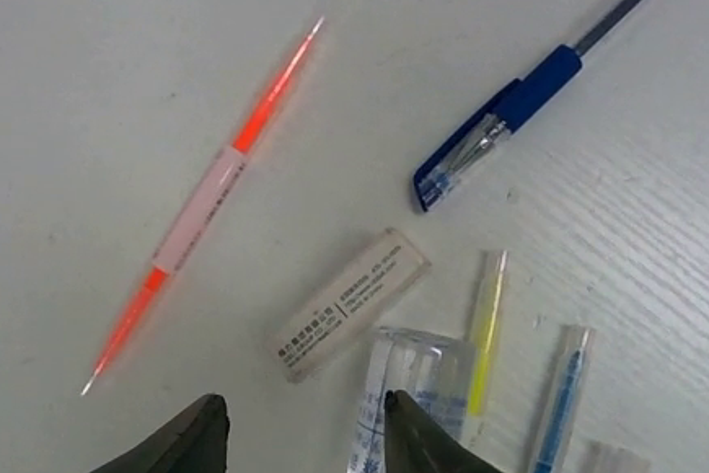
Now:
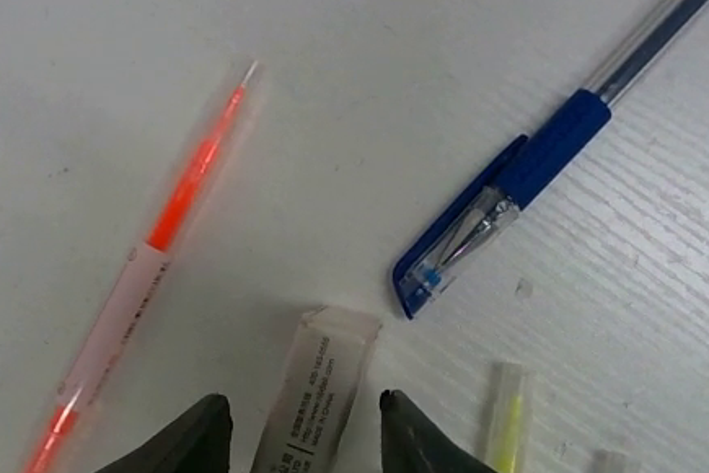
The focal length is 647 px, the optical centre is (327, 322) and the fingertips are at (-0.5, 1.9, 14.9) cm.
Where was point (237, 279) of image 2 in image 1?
[297, 178]
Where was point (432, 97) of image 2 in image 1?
[452, 48]
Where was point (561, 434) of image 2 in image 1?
[536, 309]
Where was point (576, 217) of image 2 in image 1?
[554, 142]
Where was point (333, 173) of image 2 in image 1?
[374, 102]
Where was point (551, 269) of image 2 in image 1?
[534, 181]
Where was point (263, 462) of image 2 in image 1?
[309, 305]
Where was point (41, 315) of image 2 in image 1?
[146, 199]
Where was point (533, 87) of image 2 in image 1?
[527, 44]
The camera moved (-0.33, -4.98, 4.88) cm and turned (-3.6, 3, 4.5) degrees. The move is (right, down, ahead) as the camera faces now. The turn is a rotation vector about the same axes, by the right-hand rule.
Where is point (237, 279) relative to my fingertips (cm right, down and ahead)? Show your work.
In image 1: (297, 178)
Lens distortion: small
Without the rotation = (297, 178) rotated by (3.6, -3, -4.5) degrees = (249, 138)
Shift in y = 138 - 279 = -141 px
Pixels from centre = 138 - 322 = -184 px
Depth = (focal length * move down - pixels from centre * move ahead) / shift = (647 * (-4.98) - (-184) * 4.88) / (-141) = (-3222.06 - (-897.92)) / (-141) = -2324.14 / (-141) = 16.5 cm
Right of the camera = (x - centre x) * depth / focal length = (237 - 327) * 16.5 / 647 = -2.3 cm
Down from the camera = (y - centre y) * depth / focal length = (279 - 322) * 16.5 / 647 = -1.1 cm
From the fingertips = (right, down, depth) - fingertips = (-2.3, -1.1, 16.5) - (-0.5, 1.9, 14.9) = (-1.8, -3.0, 1.6) cm
Between the fingers? no
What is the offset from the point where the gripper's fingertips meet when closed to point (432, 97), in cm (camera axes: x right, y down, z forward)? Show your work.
In image 1: (452, 48)
Lens distortion: small
Without the rotation = (452, 48) rotated by (3.6, -3, -4.5) degrees = (396, -7)
Shift in y = -7 - 97 = -104 px
Pixels from centre = -7 - 322 = -329 px
Depth = (focal length * move down - pixels from centre * move ahead) / shift = (647 * (-4.98) - (-329) * 4.88) / (-104) = (-3222.06 - (-1605.52)) / (-104) = -1616.54 / (-104) = 15.5 cm
Right of the camera = (x - centre x) * depth / focal length = (432 - 327) * 15.5 / 647 = 2.5 cm
Down from the camera = (y - centre y) * depth / focal length = (97 - 322) * 15.5 / 647 = -5.4 cm
From the fingertips = (right, down, depth) - fingertips = (2.5, -5.4, 15.5) - (-0.5, 1.9, 14.9) = (3.0, -7.3, 0.6) cm
Between the fingers? no
